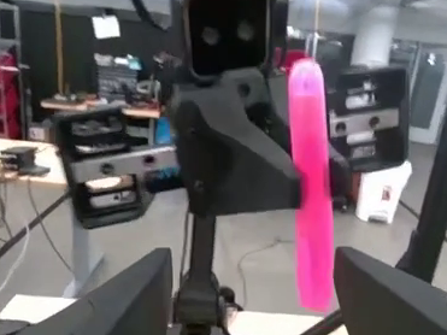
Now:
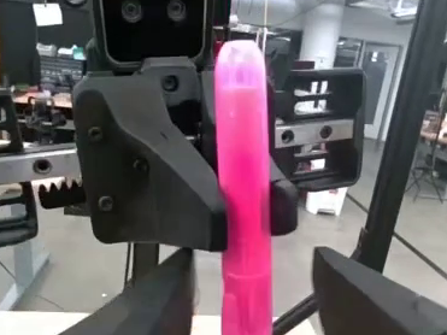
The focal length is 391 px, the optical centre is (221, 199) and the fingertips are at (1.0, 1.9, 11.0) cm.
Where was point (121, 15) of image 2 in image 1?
[202, 38]
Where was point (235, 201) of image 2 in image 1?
[305, 174]
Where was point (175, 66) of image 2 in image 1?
[247, 77]
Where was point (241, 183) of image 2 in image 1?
[309, 161]
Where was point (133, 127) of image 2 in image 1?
[220, 126]
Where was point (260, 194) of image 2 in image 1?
[323, 168]
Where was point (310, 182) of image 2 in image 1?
[362, 166]
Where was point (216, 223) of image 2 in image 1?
[294, 188]
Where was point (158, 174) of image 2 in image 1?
[243, 160]
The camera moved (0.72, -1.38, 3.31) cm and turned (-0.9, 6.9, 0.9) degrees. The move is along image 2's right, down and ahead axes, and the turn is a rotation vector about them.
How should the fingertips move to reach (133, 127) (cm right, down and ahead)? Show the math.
Same point in image 1: (220, 126)
Lens distortion: small
Corrected for the turn = (220, 126) rotated by (0.9, -6.9, -0.9) degrees = (171, 119)
Disparity in x = 171 - 133 = 38 px
Pixels from centre = 171 - 221 = -50 px
Depth = (focal length * move right - pixels from centre * move ahead) / disparity = (391 * 0.72 - (-50) * 3.31) / 38 = (281.52 - (-165.5)) / 38 = 447.02 / 38 = 11.8 cm
Right of the camera = (x - centre x) * depth / focal length = (133 - 221) * 11.8 / 391 = -2.7 cm
Down from the camera = (y - centre y) * depth / focal length = (127 - 199) * 11.8 / 391 = -2.2 cm
Offset = (right, down, depth) - fingertips = (-2.7, -2.2, 11.8) - (1.0, 1.9, 11.0) = (-3.7, -4.1, 0.8) cm
Would the fingertips close on that exact spot? no
